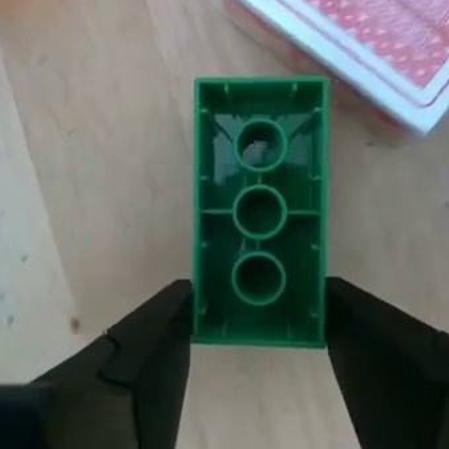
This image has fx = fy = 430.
(1) A box must be placed so both the red card near (391, 33) and the green block near (259, 211) are to its left in the image. Which one should it sit just beside, the red card near (391, 33) or the green block near (259, 211)?
Solution: the red card
(2) Which side of the green block near (259, 211) is the midpoint between the green block near (259, 211) and the red card near (391, 33), right or left?
Solution: right
